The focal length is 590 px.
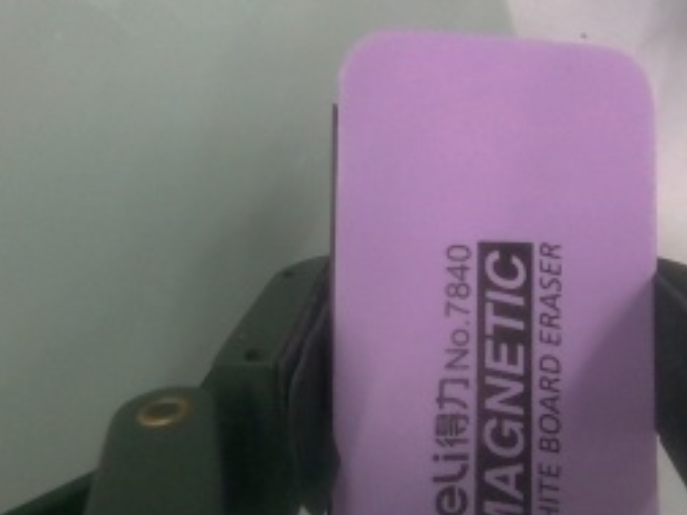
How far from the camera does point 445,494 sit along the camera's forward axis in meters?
0.070

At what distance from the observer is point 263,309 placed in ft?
0.266

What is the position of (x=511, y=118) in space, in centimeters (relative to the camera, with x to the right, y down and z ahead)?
(2.3, -1.9, 8.0)

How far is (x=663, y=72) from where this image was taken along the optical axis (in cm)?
26.9

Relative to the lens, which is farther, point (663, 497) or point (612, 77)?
point (663, 497)

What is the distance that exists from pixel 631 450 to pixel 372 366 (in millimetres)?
35

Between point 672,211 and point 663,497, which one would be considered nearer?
point 663,497

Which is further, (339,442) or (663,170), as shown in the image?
(663,170)

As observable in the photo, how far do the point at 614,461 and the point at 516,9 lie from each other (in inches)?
11.23

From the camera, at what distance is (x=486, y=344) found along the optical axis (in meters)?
0.074

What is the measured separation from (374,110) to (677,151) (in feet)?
0.724

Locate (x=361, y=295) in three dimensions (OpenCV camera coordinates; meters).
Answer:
(0.002, 0.005, 0.076)

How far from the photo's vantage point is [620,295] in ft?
0.247

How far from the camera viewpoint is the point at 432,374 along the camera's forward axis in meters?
0.073

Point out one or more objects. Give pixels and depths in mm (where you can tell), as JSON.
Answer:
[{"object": "board", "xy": [83, 143]}, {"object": "eraser", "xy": [492, 333], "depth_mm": 74}]

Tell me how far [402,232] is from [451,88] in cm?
2.2

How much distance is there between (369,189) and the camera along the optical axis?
79 mm

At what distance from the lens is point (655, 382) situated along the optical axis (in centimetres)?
7.7
